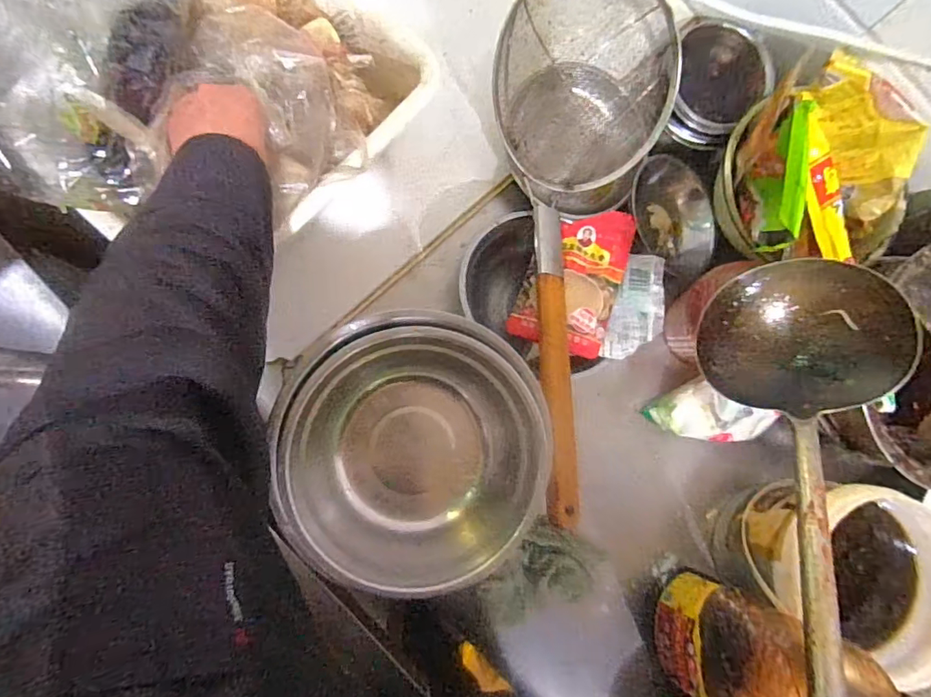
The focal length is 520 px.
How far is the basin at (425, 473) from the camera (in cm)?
47.9
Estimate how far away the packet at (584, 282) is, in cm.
64.7
